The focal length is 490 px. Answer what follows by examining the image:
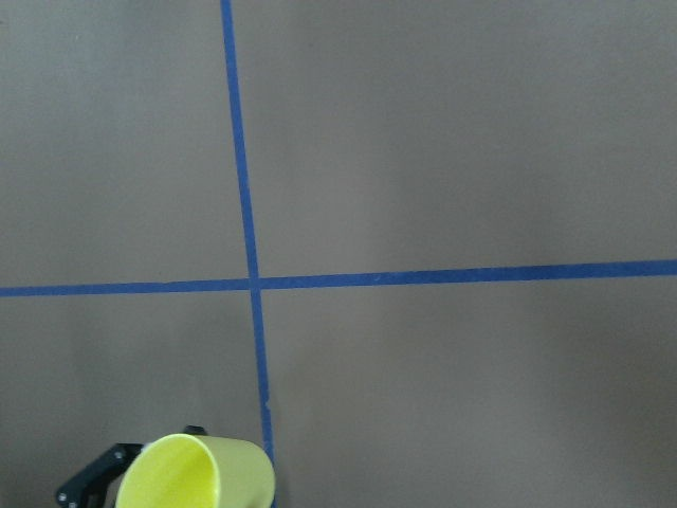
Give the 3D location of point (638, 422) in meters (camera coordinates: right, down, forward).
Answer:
(0.194, 0.110, 0.315)

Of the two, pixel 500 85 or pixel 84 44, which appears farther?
pixel 84 44

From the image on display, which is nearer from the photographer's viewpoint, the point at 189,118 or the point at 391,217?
the point at 391,217

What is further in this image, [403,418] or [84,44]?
[84,44]

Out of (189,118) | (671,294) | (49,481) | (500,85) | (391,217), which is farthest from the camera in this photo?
(49,481)

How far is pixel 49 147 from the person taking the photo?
494 millimetres

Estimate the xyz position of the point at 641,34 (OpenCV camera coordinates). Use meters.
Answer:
(0.188, -0.135, 0.302)

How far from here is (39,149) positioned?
1.639 ft

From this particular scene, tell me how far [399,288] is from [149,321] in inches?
9.61

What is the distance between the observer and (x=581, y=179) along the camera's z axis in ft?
1.046

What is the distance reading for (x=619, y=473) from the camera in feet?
1.051

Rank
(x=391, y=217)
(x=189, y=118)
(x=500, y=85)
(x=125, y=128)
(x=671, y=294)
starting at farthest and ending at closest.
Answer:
(x=125, y=128) → (x=189, y=118) → (x=391, y=217) → (x=500, y=85) → (x=671, y=294)

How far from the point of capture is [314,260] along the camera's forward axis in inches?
15.45

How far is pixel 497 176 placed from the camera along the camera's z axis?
1.108 feet

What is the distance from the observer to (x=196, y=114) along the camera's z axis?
1.400 ft

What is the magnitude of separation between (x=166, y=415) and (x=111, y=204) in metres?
0.207

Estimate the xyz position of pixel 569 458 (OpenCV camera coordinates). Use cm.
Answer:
(15.7, 14.1, 33.1)

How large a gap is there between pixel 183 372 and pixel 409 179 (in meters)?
0.270

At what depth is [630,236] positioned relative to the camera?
31.0 cm

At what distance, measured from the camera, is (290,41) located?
1.278ft

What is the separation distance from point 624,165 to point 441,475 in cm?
25.2

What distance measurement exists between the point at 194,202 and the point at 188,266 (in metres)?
0.057

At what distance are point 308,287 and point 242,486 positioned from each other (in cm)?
15.7
